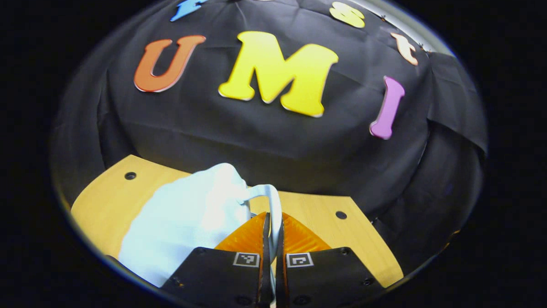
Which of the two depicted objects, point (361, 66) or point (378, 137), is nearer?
point (361, 66)

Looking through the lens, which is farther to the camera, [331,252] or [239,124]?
[239,124]

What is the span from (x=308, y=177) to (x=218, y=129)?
14.70 inches

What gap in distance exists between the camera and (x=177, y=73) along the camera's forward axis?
32.7 cm

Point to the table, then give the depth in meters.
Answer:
(352, 244), 0.342 meters

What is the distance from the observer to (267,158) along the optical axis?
0.48 metres

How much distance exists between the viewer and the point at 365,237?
0.37m

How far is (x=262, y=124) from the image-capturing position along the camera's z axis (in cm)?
43.0

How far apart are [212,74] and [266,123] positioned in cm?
24.9

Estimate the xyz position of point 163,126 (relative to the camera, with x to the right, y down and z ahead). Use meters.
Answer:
(-0.394, -0.110, 0.397)

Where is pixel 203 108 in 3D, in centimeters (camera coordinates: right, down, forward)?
(-22.0, -15.8, 39.3)

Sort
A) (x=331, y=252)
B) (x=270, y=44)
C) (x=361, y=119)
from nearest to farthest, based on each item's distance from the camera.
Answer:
(x=331, y=252) < (x=270, y=44) < (x=361, y=119)

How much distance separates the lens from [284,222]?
0.12 metres

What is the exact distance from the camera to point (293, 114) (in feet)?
1.38

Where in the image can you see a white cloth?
[186, 219]

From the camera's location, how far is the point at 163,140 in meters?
0.42

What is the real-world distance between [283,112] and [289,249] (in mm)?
403

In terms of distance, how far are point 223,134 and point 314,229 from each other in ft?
1.50

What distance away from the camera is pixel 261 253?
0.225 ft
